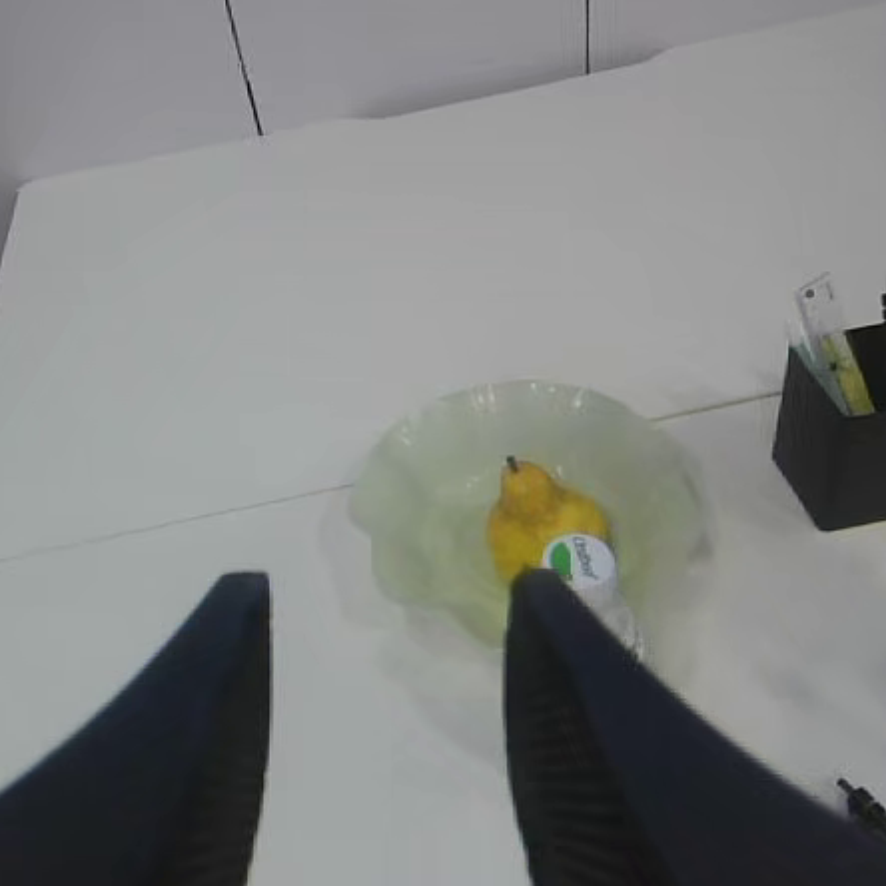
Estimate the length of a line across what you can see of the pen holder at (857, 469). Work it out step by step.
Physical span ~ 12.6 cm
Edge pixels: (853, 526), (885, 327)
Span in pixels = sqrt((885 - 853)**2 + (526 - 327)**2) = 202 px
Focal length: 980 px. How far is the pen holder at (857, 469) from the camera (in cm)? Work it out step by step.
Depth = focal length * physical span / span in pixels = 980 * 12.6 / 202 = 61.1 cm
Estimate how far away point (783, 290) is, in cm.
81.6
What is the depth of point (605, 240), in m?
0.911
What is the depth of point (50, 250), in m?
1.054
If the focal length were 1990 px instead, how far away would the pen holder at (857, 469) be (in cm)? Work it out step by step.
Depth = focal length * physical span / span in pixels = 1990 * 12.6 / 202 = 124.1 cm
